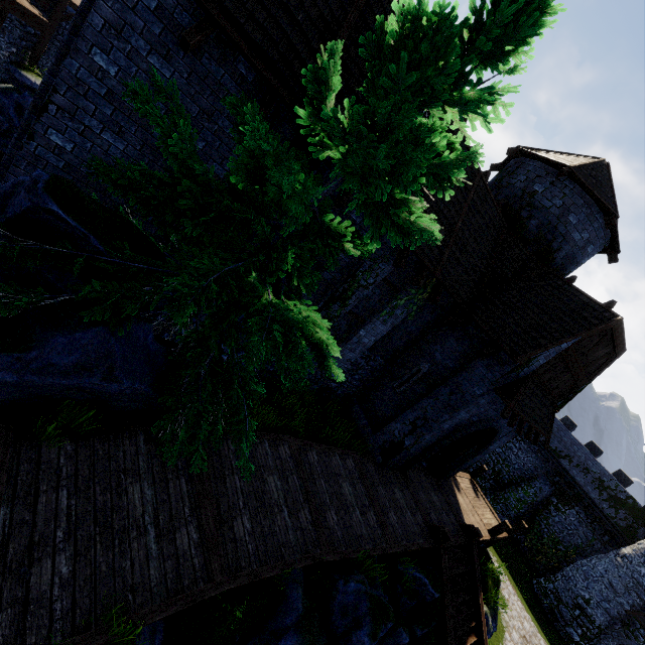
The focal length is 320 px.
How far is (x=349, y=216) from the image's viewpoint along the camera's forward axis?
816 cm

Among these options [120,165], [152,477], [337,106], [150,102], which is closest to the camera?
[150,102]

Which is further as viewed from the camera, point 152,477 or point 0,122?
point 0,122

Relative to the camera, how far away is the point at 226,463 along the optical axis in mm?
6848

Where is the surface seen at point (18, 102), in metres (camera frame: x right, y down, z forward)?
(-9.16, -6.64, 9.73)

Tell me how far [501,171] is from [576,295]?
6.50 metres

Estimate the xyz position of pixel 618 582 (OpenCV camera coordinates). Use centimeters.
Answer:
(2107, 1848, 2297)

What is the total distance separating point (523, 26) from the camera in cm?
367

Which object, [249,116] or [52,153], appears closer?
[249,116]

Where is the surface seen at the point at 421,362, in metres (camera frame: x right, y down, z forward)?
(3.79, 1.52, 12.30)

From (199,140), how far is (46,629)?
289 inches

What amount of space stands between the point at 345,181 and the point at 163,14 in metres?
3.73

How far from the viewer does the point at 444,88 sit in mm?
4012

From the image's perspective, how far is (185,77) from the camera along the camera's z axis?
18.0 ft

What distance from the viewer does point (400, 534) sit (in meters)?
9.70

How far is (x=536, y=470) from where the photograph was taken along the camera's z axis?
31531 millimetres

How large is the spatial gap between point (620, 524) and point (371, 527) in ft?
101

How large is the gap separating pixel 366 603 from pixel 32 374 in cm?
741

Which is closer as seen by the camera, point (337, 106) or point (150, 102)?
point (150, 102)

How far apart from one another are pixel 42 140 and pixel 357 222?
250 inches

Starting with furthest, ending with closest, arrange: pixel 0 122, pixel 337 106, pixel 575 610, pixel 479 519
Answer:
pixel 575 610, pixel 479 519, pixel 0 122, pixel 337 106

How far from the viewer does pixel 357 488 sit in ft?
31.8

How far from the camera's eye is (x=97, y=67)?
5066 millimetres
